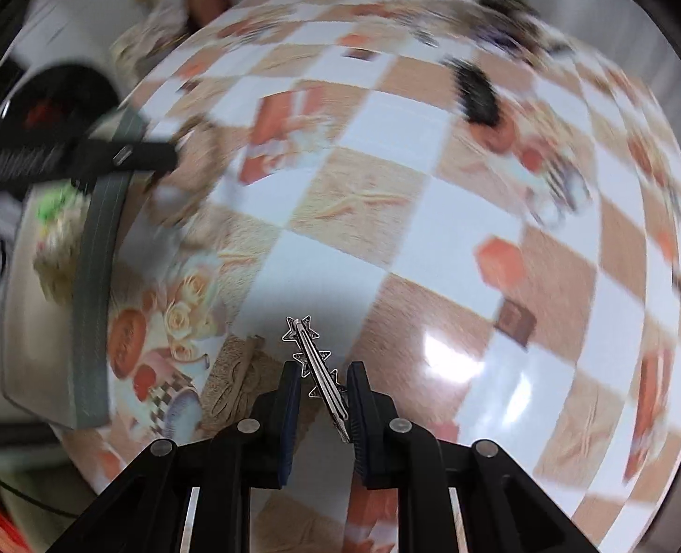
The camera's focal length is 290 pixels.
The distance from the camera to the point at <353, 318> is 154mm.
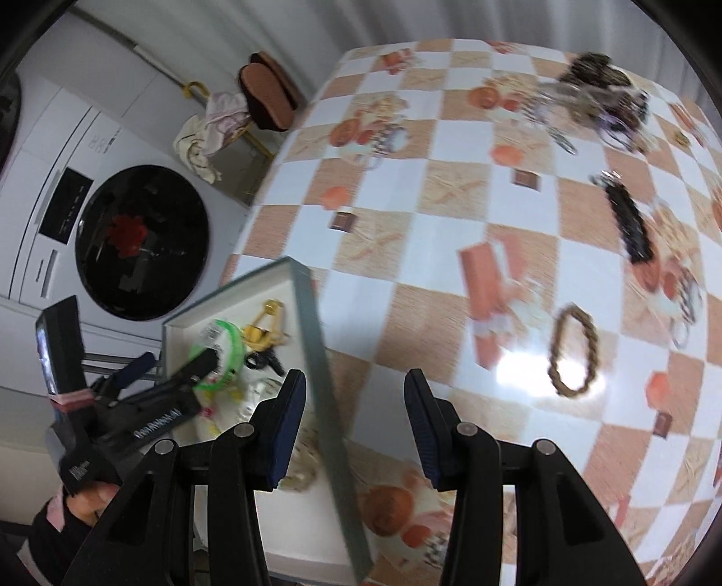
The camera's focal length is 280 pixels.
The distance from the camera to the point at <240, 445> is 67mm.
